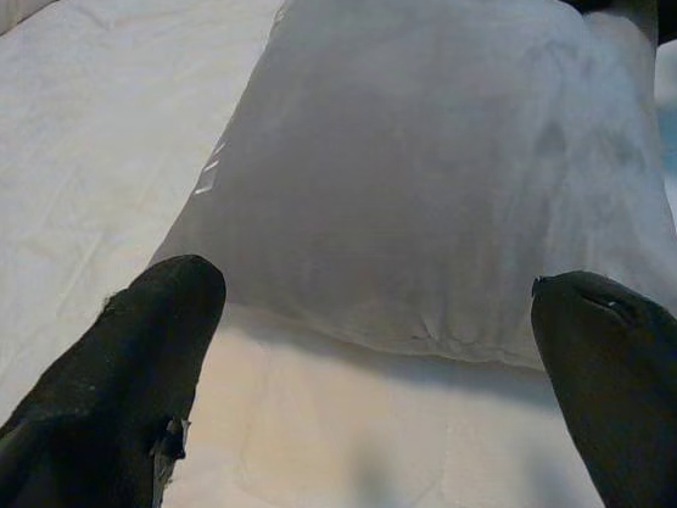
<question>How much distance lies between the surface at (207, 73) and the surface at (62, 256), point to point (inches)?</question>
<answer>about 9.6 in</answer>
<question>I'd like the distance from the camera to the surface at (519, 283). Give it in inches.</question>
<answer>about 6.9 in</answer>
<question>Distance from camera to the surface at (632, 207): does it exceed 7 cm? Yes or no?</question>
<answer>yes</answer>
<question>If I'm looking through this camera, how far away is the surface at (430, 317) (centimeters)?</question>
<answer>about 19.8 cm</answer>
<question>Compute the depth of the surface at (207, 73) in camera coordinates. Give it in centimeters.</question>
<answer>about 53.6 cm</answer>
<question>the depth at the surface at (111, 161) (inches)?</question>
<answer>about 19.7 in</answer>
